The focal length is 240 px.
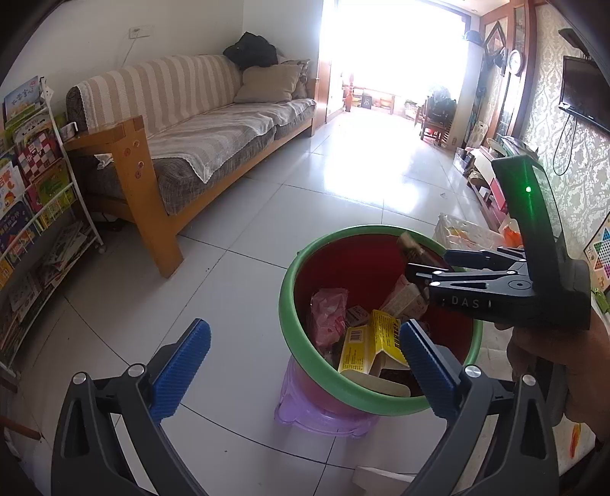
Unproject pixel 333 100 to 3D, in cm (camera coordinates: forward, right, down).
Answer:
(251.7, 35.8, -200.9)

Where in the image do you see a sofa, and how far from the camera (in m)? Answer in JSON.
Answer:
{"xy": [213, 137], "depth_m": 0.818}

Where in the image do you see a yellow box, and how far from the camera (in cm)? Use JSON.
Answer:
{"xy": [375, 343], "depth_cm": 21.6}

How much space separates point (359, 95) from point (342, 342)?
190.61 inches

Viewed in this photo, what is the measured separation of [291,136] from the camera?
5.112 ft

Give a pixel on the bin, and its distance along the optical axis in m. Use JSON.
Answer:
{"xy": [289, 305], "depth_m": 0.211}

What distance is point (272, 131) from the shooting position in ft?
3.783

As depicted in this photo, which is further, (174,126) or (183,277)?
(174,126)

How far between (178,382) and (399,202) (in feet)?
4.627

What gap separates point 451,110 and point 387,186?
6.740ft

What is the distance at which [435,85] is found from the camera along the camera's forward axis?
7.236 ft

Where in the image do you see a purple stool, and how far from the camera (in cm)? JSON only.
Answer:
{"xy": [324, 412], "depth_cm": 35.3}

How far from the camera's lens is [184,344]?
0.273 ft

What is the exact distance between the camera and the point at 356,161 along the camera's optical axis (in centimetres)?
166.1

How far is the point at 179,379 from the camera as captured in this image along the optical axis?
0.240ft

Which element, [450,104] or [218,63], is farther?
[450,104]

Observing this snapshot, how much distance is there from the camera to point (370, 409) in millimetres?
155

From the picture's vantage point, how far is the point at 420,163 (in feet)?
6.075

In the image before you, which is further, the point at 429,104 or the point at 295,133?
the point at 429,104

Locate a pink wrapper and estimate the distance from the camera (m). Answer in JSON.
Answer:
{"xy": [328, 319], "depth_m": 0.288}

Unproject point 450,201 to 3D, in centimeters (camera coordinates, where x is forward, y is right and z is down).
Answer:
(141.1, 103.8, -39.8)

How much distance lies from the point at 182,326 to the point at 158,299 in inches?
6.17

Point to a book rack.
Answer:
(34,198)
